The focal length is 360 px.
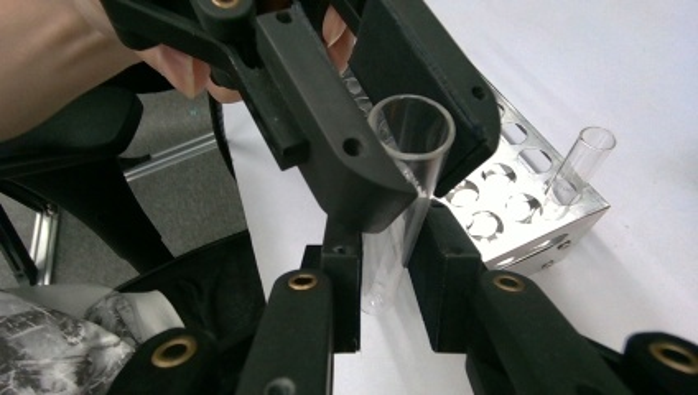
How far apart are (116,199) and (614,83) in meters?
0.54

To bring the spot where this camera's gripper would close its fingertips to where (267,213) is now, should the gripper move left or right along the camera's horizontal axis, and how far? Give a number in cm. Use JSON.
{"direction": "left", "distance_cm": 7.9}

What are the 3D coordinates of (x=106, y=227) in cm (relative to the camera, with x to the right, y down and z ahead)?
(-30.9, 3.9, 45.2)

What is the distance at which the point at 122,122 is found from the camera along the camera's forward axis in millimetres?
343

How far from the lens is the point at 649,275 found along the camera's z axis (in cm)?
23.0

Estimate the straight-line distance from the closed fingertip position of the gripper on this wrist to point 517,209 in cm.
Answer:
11.3

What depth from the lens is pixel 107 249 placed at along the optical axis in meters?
1.17

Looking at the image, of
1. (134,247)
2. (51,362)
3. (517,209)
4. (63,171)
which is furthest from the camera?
(134,247)

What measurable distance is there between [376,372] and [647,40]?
1.274 feet

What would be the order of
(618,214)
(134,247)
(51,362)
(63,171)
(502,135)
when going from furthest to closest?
(134,247)
(63,171)
(51,362)
(618,214)
(502,135)

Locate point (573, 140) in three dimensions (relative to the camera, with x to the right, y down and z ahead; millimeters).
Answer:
(185, -47, 293)

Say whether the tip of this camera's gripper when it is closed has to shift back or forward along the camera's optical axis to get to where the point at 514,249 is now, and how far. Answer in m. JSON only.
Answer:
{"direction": "forward", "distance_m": 0.069}

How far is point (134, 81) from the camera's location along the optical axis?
123.7 cm

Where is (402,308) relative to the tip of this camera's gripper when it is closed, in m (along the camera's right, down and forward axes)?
(0.028, 0.070, 0.134)

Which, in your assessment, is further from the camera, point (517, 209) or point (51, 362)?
point (51, 362)

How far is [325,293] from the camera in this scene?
0.07m

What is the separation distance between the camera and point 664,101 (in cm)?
29.8

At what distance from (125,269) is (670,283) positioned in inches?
50.33

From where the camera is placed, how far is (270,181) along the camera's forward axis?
32.4 cm

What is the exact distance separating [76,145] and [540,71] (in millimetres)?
439

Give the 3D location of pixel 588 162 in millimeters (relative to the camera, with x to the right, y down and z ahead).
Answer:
(113, -17, 168)

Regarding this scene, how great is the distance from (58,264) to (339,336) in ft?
4.78

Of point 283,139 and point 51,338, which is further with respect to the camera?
point 51,338

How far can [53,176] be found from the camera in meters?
0.37

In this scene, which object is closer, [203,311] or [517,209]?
[517,209]

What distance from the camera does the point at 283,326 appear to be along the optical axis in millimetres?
57

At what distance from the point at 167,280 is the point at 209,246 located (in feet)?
0.28
